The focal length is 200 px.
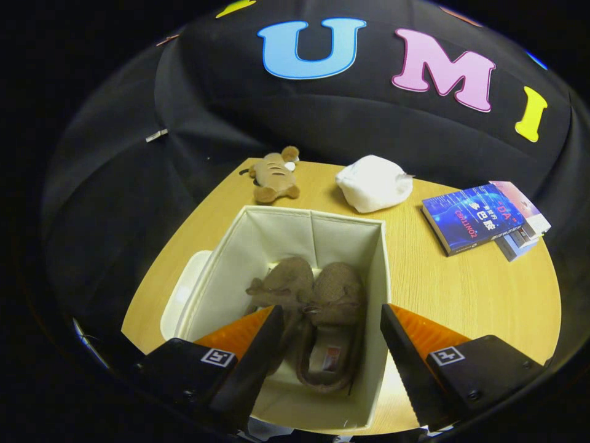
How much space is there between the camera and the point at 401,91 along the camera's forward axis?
0.41m

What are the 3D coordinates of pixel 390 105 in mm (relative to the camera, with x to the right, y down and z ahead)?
(262, -409, 462)

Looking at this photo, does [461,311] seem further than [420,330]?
Yes

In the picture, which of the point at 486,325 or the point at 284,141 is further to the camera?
the point at 284,141

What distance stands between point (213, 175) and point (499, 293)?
44.82 inches

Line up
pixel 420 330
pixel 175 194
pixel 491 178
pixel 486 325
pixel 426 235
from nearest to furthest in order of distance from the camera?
pixel 420 330 < pixel 486 325 < pixel 426 235 < pixel 491 178 < pixel 175 194

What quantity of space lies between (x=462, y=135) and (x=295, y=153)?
0.56 meters

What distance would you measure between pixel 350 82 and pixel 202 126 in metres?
0.62

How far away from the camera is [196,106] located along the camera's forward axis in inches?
25.38

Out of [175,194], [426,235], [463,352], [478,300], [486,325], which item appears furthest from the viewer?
[175,194]

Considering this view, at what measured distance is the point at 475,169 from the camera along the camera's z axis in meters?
0.49

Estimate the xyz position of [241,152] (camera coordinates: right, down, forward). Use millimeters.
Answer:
(-242, -333, 803)

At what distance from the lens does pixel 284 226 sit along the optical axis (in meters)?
0.28

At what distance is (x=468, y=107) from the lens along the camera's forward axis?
0.35 m

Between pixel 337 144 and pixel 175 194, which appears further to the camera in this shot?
pixel 175 194

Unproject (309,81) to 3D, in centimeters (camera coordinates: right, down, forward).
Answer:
(1.3, -49.7, 48.1)

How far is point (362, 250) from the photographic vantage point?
0.26 meters

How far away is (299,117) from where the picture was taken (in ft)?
1.97

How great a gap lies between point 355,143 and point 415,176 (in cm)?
26.1

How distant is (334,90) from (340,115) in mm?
102

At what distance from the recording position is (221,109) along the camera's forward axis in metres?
0.65

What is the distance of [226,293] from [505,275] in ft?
1.88

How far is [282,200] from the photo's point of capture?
525 millimetres
